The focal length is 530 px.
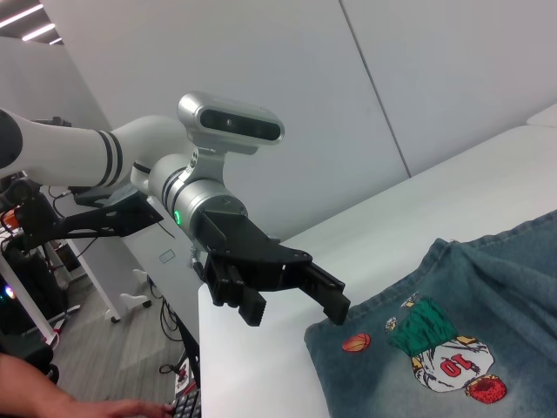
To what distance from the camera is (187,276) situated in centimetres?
154.4

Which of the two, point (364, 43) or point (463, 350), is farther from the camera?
point (364, 43)

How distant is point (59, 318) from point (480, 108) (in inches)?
121.49

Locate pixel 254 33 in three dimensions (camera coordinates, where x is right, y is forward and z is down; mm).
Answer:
(-43, 764, -255)

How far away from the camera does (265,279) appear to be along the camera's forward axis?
0.424m

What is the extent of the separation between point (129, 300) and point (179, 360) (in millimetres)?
855

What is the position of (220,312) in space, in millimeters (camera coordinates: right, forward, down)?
(-85, 700, 135)

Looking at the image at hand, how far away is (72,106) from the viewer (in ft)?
8.633

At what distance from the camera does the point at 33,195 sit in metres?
1.368

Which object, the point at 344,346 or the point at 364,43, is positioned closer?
the point at 344,346

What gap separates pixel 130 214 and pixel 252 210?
0.729m

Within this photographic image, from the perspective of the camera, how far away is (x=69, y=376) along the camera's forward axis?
2402mm

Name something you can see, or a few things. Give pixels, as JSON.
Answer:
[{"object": "keyboard", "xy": [186, 406]}]

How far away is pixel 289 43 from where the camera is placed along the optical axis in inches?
30.50

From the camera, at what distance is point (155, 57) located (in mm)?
752

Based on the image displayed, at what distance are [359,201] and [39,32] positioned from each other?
3993 mm

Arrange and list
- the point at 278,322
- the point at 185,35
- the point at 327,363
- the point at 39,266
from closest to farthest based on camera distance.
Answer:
the point at 327,363, the point at 278,322, the point at 185,35, the point at 39,266

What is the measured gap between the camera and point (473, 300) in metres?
0.442
